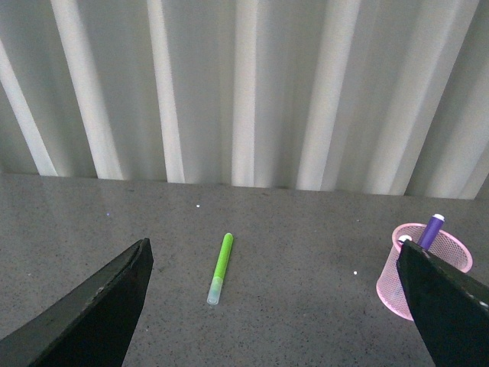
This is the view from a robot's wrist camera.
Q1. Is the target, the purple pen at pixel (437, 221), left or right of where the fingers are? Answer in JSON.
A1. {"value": "right"}

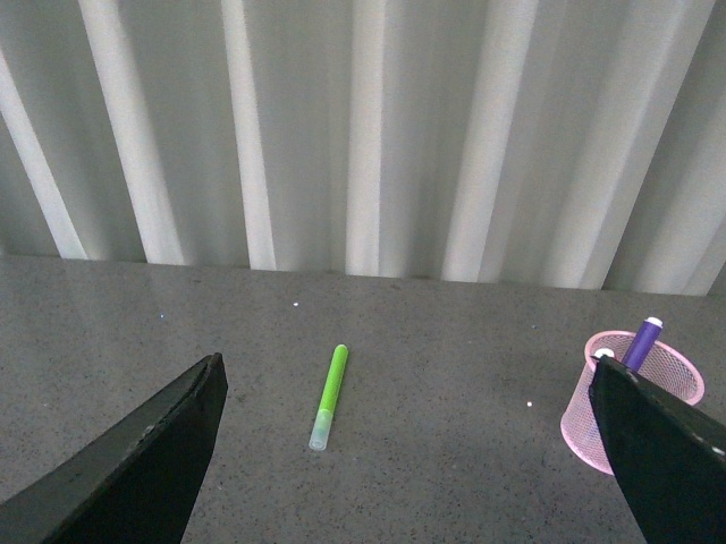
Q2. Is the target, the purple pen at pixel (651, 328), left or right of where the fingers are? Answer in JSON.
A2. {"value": "right"}

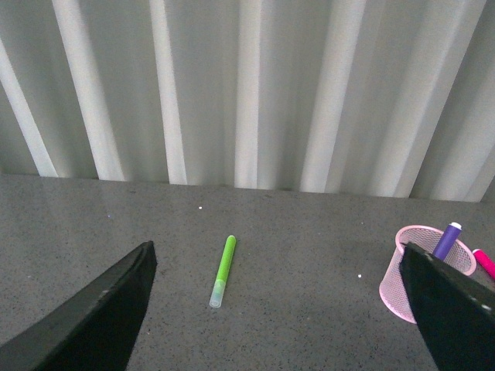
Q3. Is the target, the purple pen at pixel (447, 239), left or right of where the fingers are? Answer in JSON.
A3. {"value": "right"}

